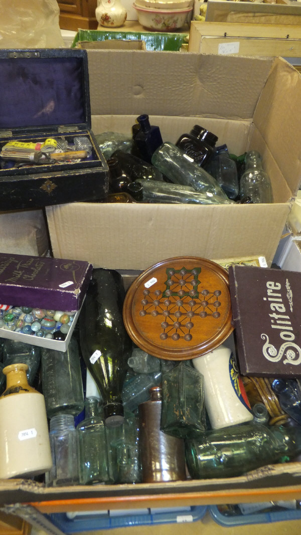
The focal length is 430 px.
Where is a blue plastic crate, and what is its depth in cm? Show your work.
Position in the image: (125, 518)
Edge pixels: (53, 522), (205, 512)
Size in the image = sqrt((205 - 53)**2 + (522 - 512)**2) = 152 px
Physical size ~ 28.9 cm
Depth = focal length * physical size / size in the image = 430 * 28.9 / 152 = 81.8 cm
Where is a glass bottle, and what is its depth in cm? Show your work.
Position in the image: (105, 340)
Edge pixels: (101, 268), (112, 424)
Size in the image = sqrt((112 - 101)**2 + (424 - 268)**2) = 156 px
Physical size ~ 29.2 cm
Depth = focal length * physical size / size in the image = 430 * 29.2 / 156 = 80.5 cm
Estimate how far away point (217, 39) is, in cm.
116.9
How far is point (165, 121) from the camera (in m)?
1.11
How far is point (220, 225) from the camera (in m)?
0.80
